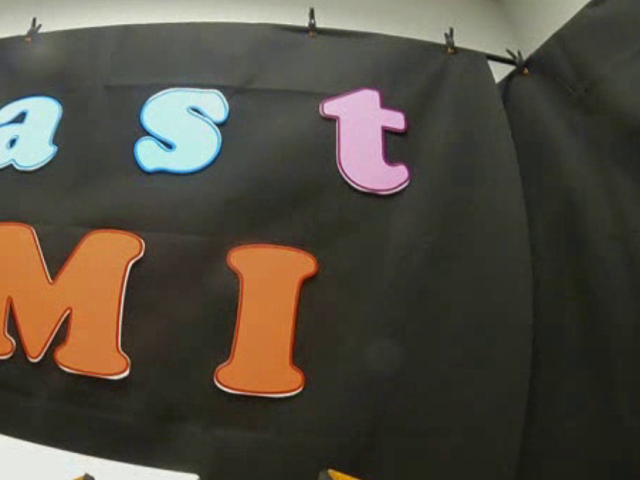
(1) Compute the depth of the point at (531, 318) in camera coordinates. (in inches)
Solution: Approximately 32.9 in.
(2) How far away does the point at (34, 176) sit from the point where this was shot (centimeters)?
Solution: The depth is 79.2 cm.
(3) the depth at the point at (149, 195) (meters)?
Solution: I'd say 0.799 m.
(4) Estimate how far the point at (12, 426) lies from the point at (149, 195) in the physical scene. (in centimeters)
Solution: roughly 57.7 cm
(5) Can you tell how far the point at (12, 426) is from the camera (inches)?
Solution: 24.8 in, roughly.
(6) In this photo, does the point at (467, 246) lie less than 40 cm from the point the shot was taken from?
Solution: No.
